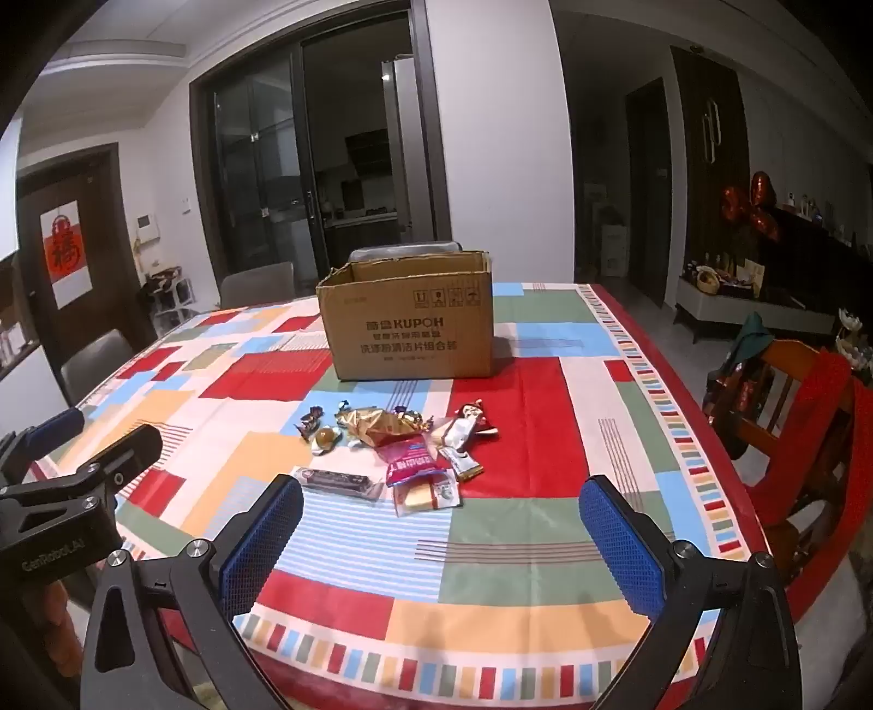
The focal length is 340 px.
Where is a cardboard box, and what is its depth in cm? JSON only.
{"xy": [410, 317], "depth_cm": 43.0}
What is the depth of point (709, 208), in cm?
169.2
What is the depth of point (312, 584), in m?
0.228
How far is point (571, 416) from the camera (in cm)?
38.2
